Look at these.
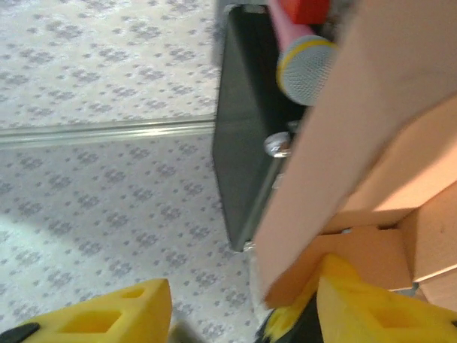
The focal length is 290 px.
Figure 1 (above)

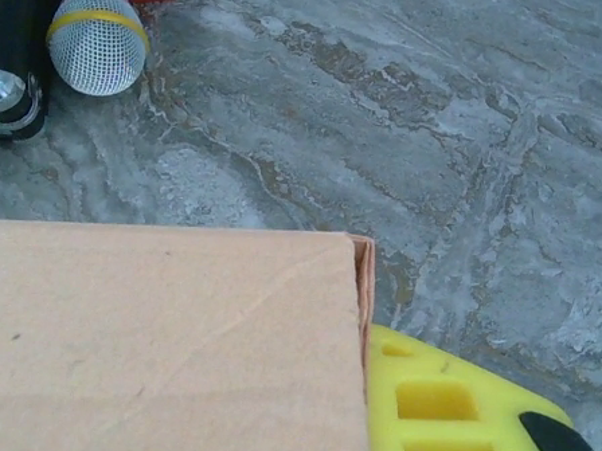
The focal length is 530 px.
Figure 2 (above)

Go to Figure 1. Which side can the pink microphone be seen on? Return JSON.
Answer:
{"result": "right"}
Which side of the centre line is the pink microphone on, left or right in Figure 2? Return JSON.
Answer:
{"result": "left"}
